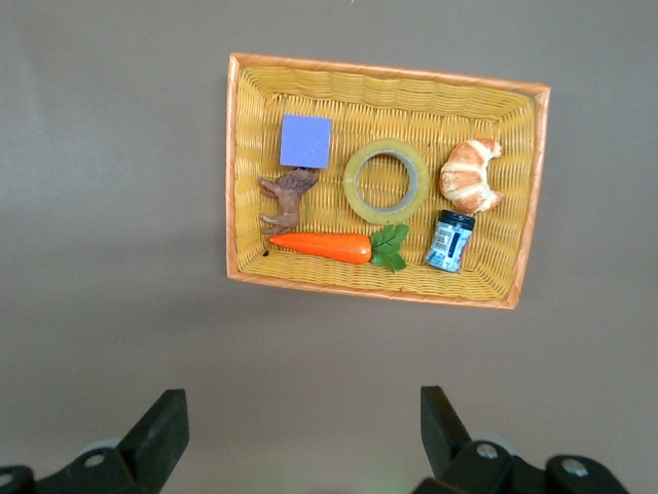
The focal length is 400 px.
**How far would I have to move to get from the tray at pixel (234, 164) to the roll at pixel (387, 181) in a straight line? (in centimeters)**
21.0 centimeters

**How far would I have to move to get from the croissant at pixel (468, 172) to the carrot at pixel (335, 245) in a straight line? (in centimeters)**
20.0 centimeters

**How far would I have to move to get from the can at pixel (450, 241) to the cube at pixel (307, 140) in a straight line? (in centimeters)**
23.0 centimeters

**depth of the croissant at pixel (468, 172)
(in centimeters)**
51.5 centimeters

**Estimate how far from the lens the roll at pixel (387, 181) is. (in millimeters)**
563 millimeters

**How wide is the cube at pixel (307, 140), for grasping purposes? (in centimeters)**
6.1 centimeters

